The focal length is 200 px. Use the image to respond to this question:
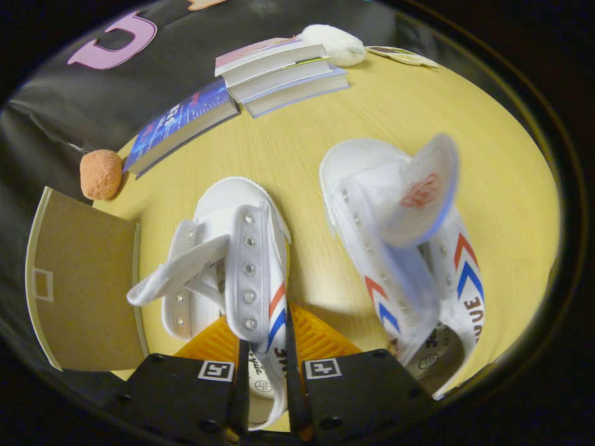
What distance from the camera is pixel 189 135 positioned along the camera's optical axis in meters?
0.288

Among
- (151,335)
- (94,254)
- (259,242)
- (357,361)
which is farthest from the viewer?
(151,335)

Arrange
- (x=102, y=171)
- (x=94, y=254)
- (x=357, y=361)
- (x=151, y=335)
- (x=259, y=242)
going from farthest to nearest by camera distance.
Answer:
(x=102, y=171)
(x=151, y=335)
(x=94, y=254)
(x=259, y=242)
(x=357, y=361)

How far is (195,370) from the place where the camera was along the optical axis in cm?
5.1

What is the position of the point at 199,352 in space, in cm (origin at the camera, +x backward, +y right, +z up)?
(-7.2, -4.5, -7.4)

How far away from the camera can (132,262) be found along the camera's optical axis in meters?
0.220

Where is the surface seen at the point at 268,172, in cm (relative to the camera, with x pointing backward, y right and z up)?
(-21.9, -3.2, 6.5)

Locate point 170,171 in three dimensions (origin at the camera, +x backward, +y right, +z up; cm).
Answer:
(-27.7, -20.5, 10.2)

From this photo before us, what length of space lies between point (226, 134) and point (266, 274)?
0.254 m

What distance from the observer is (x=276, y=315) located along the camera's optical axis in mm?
109

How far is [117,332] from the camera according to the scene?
0.468 ft

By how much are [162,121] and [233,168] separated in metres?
0.280

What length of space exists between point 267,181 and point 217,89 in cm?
27.9

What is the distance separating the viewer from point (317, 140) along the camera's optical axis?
21.8 cm

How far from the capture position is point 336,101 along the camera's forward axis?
0.236 meters

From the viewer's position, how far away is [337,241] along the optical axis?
6.79 inches

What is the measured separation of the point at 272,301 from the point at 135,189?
375 millimetres

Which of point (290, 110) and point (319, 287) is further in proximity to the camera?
point (290, 110)

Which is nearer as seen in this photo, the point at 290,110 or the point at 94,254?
the point at 94,254

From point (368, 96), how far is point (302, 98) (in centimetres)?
9.8

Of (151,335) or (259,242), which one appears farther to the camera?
(151,335)

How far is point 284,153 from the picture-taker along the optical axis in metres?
0.223

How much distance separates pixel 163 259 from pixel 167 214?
0.245 feet
